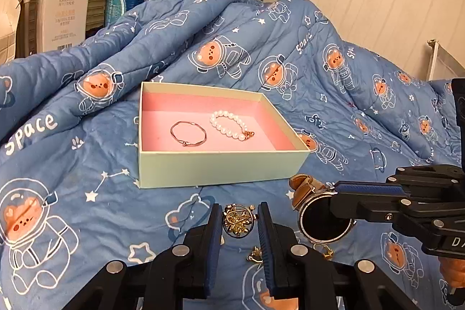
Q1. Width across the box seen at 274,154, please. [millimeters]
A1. Best guess: 212mm.

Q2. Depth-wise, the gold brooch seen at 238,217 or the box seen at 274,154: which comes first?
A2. The gold brooch, by the look of it.

